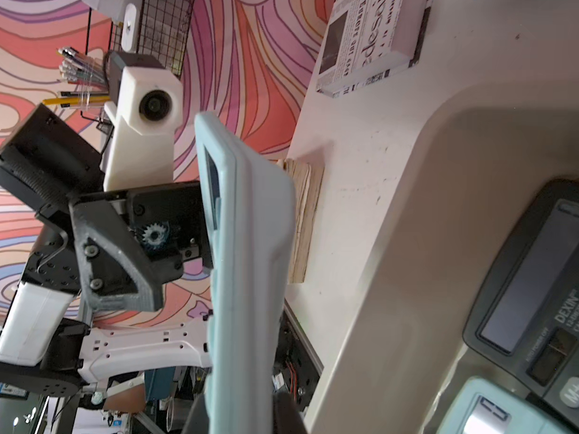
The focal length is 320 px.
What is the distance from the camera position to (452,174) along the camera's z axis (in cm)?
20.1

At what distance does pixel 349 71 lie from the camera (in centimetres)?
48.0

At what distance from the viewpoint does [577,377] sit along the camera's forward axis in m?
0.20

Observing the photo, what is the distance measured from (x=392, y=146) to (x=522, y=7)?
16.4 cm

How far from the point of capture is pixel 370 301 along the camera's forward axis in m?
0.21

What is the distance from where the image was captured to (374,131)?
47.2 cm

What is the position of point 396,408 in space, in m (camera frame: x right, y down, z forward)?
(0.083, 0.142, 0.257)

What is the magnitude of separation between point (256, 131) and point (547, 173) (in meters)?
0.59

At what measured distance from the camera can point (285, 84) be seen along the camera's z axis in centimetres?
72.1

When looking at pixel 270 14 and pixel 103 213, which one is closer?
pixel 103 213

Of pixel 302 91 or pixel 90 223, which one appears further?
pixel 302 91

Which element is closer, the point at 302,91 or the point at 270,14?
the point at 270,14

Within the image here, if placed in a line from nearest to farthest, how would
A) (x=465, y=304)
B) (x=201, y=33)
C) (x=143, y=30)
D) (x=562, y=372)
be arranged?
(x=562, y=372)
(x=465, y=304)
(x=143, y=30)
(x=201, y=33)

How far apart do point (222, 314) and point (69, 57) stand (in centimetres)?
55.9

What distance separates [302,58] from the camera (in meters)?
0.72

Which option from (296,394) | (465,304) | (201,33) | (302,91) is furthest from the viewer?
(302,91)

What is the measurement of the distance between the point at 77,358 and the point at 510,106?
54.7 centimetres

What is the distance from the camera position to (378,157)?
1.490ft

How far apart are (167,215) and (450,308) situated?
0.21 meters

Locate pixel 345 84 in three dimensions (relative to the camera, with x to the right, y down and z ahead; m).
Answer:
(0.085, -0.195, 0.528)

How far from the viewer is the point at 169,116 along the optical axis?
0.681 feet

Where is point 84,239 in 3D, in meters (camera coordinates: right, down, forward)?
(-0.127, 0.013, 0.182)

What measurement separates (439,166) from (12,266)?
32.34 inches
